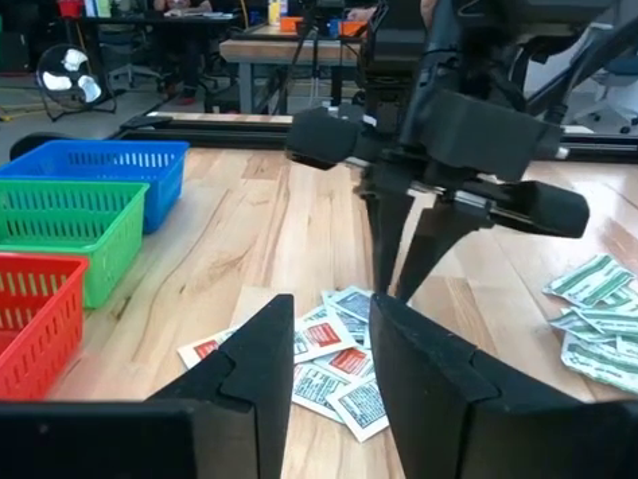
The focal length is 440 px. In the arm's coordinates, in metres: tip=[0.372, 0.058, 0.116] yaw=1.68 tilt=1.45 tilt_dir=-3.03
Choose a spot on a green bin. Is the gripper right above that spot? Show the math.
Green bin: at (3, 215)
Going straight down, the gripper lands: below the image
Gap right in the image ≈ -0.271 m
Gap up in the image ≈ 0.260 m
Image right, in the arm's axes = (cos(yaw), sin(yaw)) = (cos(1.68), sin(1.68)) = (-0.109, 0.994)
Image up, in the arm's axes = (-sin(yaw), cos(yaw)) = (-0.994, -0.109)
Move = gap right × image right + gap up × image up = -0.271 × (-0.109, 0.994) + 0.260 × (-0.994, -0.109) = (-0.229, -0.298) m
Target = tip + move = (0.372, 0.058) + (-0.229, -0.298) = (0.143, -0.240) m
Length of the move = √((-0.229)² + (-0.298)²) = 0.376 m
Lined up (within 0.02 m)? 0.376 ≥ 0.02, so no
